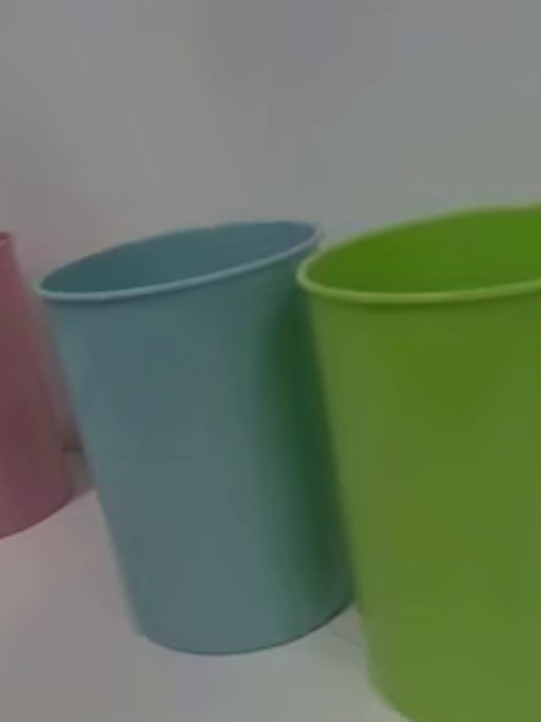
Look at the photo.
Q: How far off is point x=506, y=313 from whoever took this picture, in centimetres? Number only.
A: 34
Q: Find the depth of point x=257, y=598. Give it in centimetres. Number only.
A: 51
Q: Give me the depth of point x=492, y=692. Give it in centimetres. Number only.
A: 41
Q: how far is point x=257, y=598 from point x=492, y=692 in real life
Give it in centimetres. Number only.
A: 15
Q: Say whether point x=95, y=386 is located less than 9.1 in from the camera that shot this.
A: no
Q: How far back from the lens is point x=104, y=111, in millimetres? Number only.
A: 673
